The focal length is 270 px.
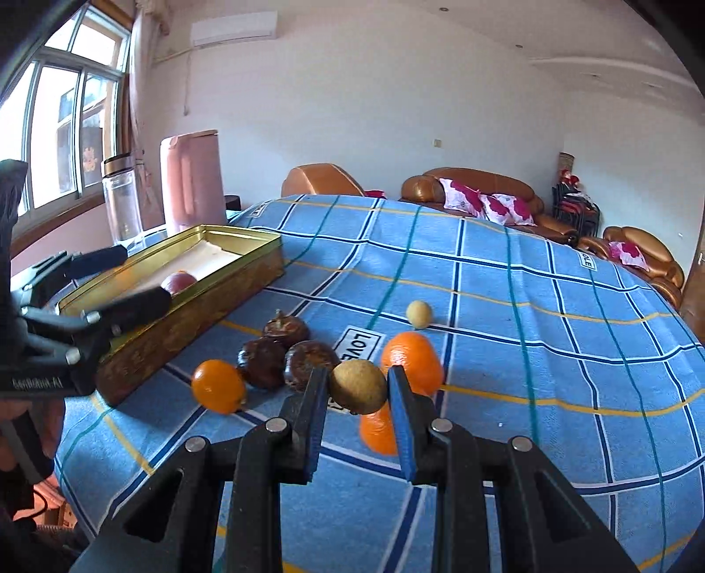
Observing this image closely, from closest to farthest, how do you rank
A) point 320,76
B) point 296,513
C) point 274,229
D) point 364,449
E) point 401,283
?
point 296,513 < point 364,449 < point 401,283 < point 274,229 < point 320,76

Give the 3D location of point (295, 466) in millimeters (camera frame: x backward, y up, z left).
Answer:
(-63, -45, 17)

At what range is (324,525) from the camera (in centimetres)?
10.6

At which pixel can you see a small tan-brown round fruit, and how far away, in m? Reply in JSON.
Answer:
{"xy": [358, 387], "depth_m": 0.109}

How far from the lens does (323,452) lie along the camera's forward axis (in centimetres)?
14.6

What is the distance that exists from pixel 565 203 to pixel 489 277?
12.446 ft

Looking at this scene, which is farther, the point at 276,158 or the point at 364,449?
the point at 276,158

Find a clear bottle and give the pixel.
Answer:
(121,197)

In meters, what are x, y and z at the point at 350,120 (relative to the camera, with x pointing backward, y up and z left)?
(-2.132, 1.727, 0.045)

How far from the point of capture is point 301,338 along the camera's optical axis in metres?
0.221

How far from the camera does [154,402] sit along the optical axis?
0.160 meters

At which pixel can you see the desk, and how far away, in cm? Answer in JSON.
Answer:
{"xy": [550, 352], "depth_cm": 21.8}

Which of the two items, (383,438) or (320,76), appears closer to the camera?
(383,438)

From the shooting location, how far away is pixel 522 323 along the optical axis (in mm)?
260

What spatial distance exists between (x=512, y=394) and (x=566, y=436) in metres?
0.061

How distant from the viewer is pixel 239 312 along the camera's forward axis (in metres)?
0.273

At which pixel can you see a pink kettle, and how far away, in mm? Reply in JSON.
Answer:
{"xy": [192, 180], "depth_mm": 386}

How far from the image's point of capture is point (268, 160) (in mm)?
2135

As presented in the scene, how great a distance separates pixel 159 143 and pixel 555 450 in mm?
2904

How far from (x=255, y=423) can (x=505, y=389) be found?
0.190 metres

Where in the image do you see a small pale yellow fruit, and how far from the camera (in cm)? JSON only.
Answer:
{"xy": [417, 313], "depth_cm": 25.1}

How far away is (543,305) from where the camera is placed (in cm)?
29.1
